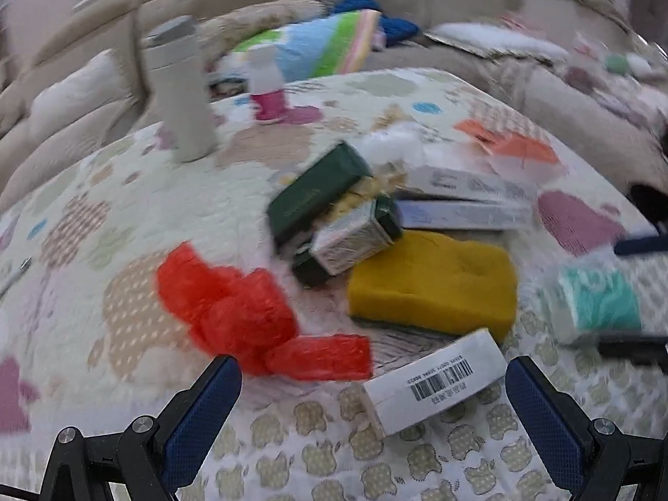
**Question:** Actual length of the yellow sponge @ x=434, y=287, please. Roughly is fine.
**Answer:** At its longest, the yellow sponge @ x=434, y=287 measures roughly 99 mm.

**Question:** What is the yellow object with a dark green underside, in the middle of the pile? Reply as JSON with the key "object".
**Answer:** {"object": "sponge"}

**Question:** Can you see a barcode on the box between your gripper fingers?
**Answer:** Yes, there is one.

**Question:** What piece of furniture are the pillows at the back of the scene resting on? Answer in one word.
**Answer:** Sofa

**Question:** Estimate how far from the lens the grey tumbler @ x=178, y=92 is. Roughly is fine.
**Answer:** From where the picture was taken, the grey tumbler @ x=178, y=92 is about 243 mm away.

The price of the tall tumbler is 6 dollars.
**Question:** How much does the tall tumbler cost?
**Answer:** The tall tumbler costs 6 dollars.

